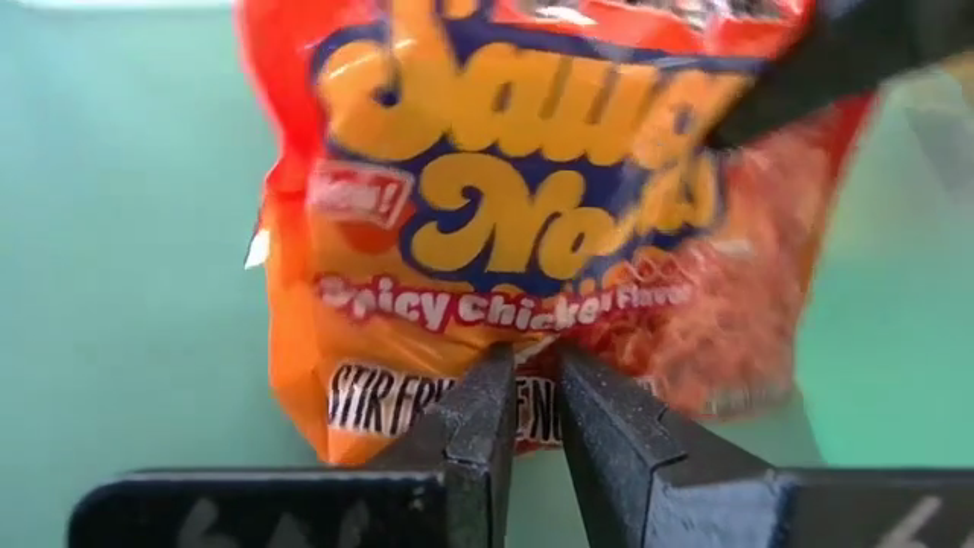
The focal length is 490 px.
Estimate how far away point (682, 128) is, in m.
0.09
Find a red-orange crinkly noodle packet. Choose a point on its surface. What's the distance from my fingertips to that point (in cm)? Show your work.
Where the fingertips would meet: pixel (537, 365), depth ≈ 11.0 cm
Red-orange crinkly noodle packet: pixel (506, 204), depth ≈ 8.7 cm
Ahead = object depth - fingertip depth = 8.7 - 11.0 = -2.3 cm
Right of the fingertips ≈ -0.8 cm
Down from the fingertips ≈ -3.2 cm
Distance = √(ahead² + right² + down²) = √((-2.3)² + (-0.8)² + (-3.2)²) = 4.0 cm
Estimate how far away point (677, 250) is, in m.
0.10
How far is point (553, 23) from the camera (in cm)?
7.7
